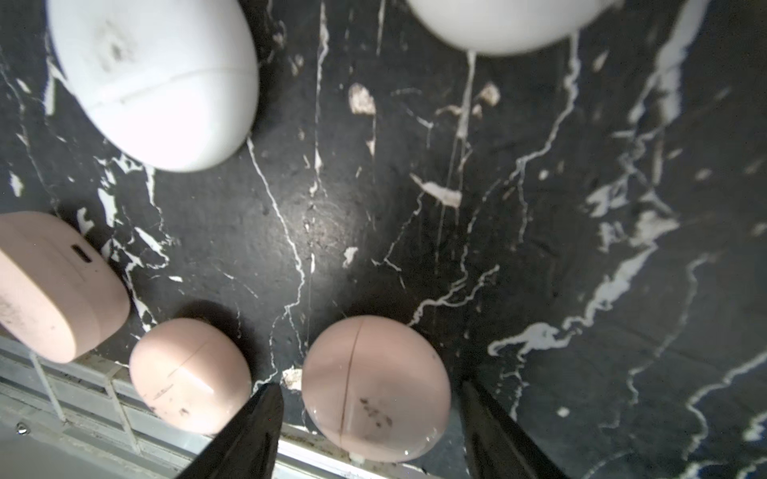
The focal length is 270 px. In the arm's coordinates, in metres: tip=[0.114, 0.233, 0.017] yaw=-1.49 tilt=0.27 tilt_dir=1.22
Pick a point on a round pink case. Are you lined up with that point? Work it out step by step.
Round pink case: pixel (376, 388)
Going straight down, the gripper lands at: (373, 395)
Error right in the picture: about 0.004 m
Error up in the picture: about 0.017 m
Picture right, in the arm's axes = (cos(yaw), sin(yaw)) = (cos(-1.49), sin(-1.49)) = (0.081, -0.997)
Picture up, in the arm's axes = (-sin(yaw), cos(yaw)) = (0.997, 0.081)
Move = error right * picture right + error up * picture up = 0.004 * (0.081, -0.997) + 0.017 * (0.997, 0.081) = (0.017, -0.003) m
New position = tip + move = (0.114, 0.233) + (0.017, -0.003) = (0.131, 0.230) m
Length of the move = sqrt(0.017^2 + (-0.003)^2) = 0.017 m
Lined up (within 0.02 m)? 0.017 < 0.02, so yes
